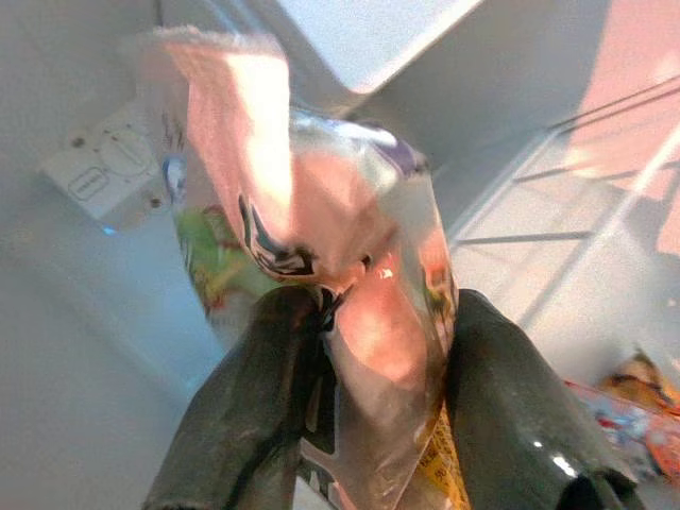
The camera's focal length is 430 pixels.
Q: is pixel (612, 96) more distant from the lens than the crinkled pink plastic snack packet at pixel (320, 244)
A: Yes.
